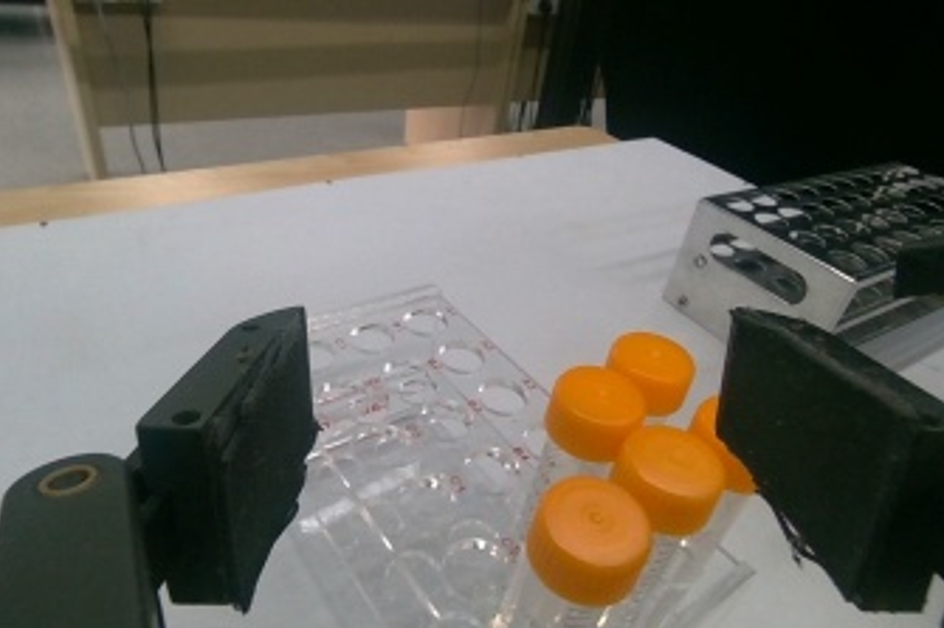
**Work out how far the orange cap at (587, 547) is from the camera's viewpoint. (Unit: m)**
About 0.10 m.

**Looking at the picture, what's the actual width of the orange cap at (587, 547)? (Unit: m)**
Somewhere near 0.02 m.

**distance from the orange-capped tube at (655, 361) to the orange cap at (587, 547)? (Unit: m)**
About 0.06 m.

